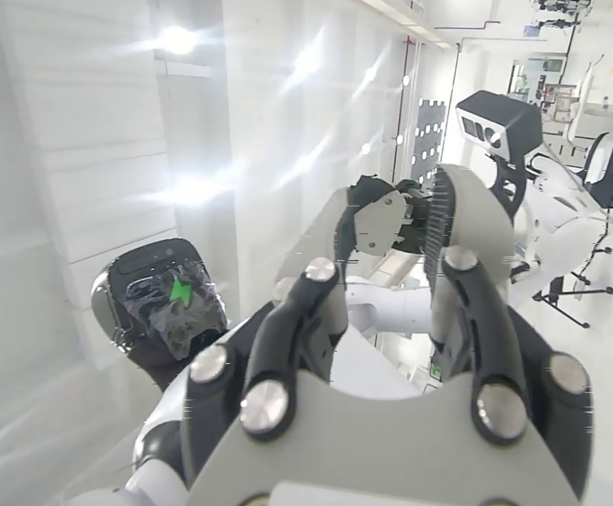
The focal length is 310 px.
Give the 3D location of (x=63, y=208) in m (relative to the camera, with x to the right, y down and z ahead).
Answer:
(-1.963, -0.446, 3.217)

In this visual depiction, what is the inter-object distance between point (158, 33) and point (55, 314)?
3.021 m

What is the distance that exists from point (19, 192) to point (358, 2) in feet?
17.514

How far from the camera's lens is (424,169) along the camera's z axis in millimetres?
7262

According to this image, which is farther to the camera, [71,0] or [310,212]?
[310,212]

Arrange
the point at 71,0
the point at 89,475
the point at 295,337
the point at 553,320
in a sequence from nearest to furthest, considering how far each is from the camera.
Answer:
1. the point at 295,337
2. the point at 71,0
3. the point at 553,320
4. the point at 89,475

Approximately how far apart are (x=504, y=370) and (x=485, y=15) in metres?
7.960

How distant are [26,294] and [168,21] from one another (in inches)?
118.90

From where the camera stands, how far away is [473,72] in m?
5.787

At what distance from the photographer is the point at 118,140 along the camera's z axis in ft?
10.638

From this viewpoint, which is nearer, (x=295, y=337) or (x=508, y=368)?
(x=508, y=368)

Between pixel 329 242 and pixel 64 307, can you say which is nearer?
pixel 329 242

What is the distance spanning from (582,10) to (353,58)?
14.679 feet

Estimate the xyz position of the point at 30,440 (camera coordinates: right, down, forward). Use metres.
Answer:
(-2.628, 1.765, 4.393)

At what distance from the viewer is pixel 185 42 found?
11.464 feet

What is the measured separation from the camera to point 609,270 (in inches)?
89.12

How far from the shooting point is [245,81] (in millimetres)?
4015

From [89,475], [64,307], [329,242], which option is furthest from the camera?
[89,475]

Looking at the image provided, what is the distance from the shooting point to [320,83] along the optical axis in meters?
5.061

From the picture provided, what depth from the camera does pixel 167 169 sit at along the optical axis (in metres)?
3.693

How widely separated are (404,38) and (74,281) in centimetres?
715.1

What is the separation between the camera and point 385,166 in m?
7.134

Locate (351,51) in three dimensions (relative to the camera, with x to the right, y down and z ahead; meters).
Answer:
(0.824, -3.917, 5.365)
